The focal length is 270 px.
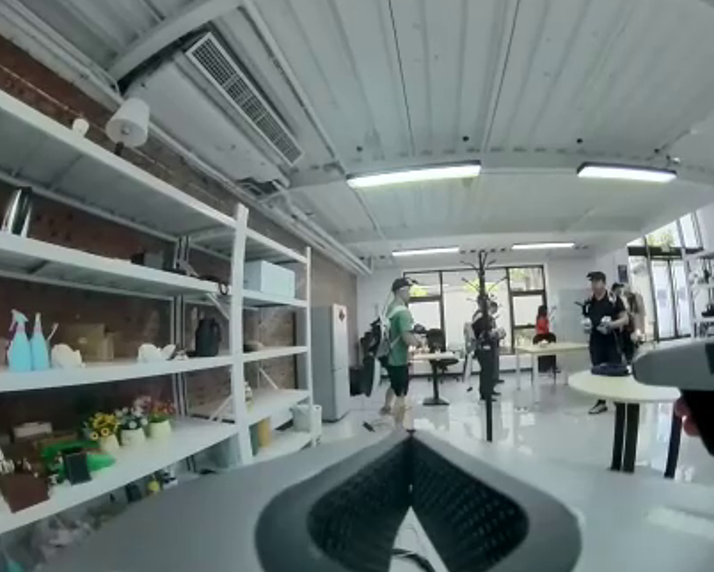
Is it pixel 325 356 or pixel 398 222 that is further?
pixel 398 222

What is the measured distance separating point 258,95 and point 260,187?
1100mm

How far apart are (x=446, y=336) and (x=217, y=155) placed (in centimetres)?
462.8

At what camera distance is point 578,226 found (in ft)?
11.082

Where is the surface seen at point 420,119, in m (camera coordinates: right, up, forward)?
(0.455, 1.345, 1.949)

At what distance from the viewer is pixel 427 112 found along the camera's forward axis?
186.7 centimetres

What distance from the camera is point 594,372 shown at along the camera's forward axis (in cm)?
127.0

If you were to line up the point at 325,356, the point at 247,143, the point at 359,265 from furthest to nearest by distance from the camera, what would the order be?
the point at 359,265, the point at 325,356, the point at 247,143

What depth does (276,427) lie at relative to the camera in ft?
8.680

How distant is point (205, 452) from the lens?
1616 millimetres

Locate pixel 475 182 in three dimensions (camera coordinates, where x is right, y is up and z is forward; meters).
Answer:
(1.305, 1.222, 2.785)

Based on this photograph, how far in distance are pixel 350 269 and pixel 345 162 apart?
3060 mm

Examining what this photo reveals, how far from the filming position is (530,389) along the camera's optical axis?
3.397 m

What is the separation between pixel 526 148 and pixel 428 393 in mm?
3667

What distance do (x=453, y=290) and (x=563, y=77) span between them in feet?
13.791

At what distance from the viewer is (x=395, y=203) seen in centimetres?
345.4

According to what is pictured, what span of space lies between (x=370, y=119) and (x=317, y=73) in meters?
0.565

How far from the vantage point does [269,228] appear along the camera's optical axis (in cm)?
303.9

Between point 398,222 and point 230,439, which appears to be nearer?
point 230,439

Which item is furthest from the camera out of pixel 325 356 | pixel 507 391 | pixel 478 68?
pixel 507 391

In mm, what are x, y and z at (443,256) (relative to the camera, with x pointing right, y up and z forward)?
(1677, 599, 5088)

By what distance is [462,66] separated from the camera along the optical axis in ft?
4.616
